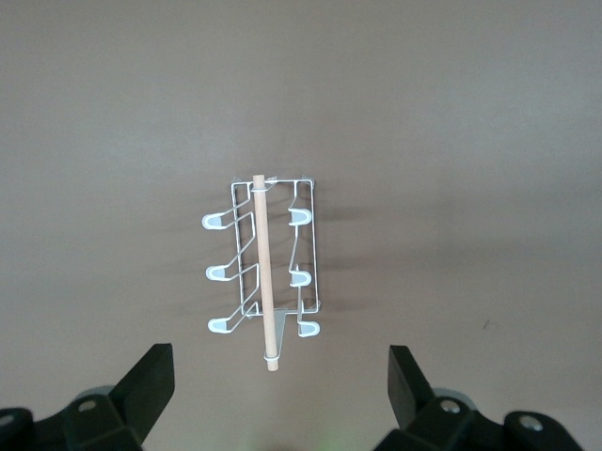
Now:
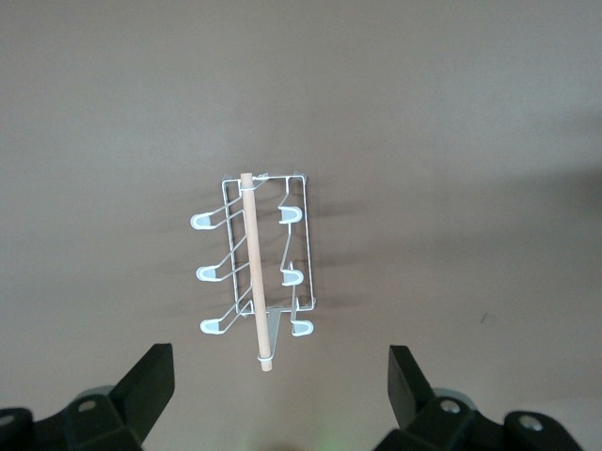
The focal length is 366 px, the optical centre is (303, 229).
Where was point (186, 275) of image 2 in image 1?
[193, 276]
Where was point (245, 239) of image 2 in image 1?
[253, 240]
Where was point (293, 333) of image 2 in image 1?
[300, 333]
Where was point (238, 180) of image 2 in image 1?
[247, 183]
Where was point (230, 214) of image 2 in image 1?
[239, 216]
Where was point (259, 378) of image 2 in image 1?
[263, 378]
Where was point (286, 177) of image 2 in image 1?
[294, 180]
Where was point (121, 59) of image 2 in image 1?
[136, 62]
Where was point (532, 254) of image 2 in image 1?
[535, 262]
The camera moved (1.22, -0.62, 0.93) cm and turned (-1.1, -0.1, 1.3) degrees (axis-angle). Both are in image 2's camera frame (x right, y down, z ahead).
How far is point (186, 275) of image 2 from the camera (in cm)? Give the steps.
Match in image 1: (193, 276)
Lens distortion: small
With the camera's turn undone = (193, 276) rotated by (1.1, 0.1, -1.3) degrees = (195, 271)
Parallax in x = 195 - 186 = 9 px, too small to triangulate
Estimated depth ~ 62.3 cm
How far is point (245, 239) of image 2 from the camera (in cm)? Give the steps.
Match in image 1: (253, 240)
Lens distortion: small
With the camera's turn undone = (253, 240) rotated by (1.1, 0.1, -1.3) degrees = (254, 234)
Parallax in x = 254 - 245 = 9 px, too small to triangulate
Estimated depth ~ 61.2 cm
